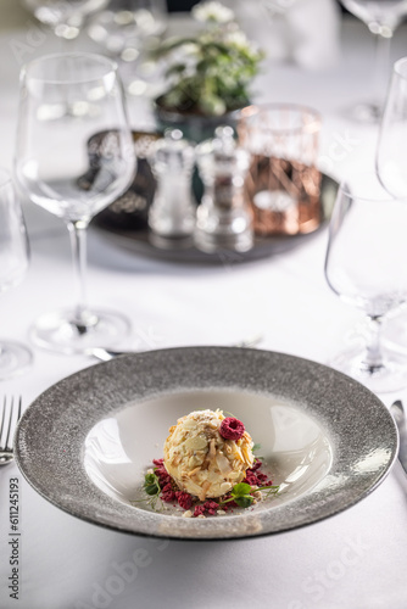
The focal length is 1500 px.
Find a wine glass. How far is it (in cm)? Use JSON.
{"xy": [71, 172], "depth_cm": 135.8}
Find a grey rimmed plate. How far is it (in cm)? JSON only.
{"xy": [173, 384], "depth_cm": 116.9}
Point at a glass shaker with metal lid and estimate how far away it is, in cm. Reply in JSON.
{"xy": [223, 195], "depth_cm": 147.7}
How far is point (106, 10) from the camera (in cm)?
196.8
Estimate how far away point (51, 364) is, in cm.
127.5
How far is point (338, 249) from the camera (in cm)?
120.8
